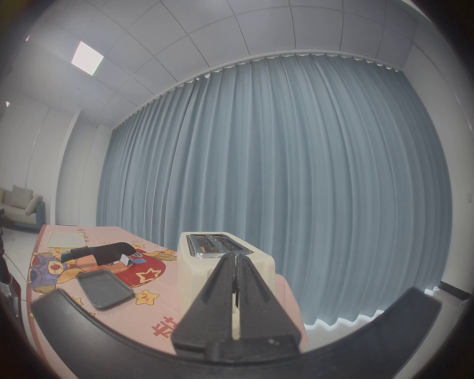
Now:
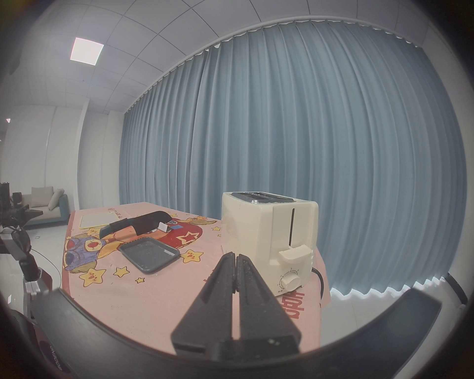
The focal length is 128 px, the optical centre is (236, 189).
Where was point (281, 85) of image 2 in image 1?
[262, 117]
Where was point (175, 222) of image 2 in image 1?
[140, 255]
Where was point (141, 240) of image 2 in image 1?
[100, 272]
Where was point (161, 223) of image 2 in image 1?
[123, 256]
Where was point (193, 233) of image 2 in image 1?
[155, 270]
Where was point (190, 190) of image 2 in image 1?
[165, 217]
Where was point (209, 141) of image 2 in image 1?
[188, 168]
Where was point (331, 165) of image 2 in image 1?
[309, 196]
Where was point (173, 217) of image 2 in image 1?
[139, 248]
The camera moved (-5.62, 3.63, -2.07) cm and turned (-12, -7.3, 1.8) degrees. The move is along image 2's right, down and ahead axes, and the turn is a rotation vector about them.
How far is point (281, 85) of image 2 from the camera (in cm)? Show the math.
Match in image 1: (262, 117)
Lens distortion: too large to triangulate
Depth: about 91.7 cm
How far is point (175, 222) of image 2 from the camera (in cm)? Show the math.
Match in image 1: (140, 255)
Lens distortion: too large to triangulate
Depth: about 52.5 cm
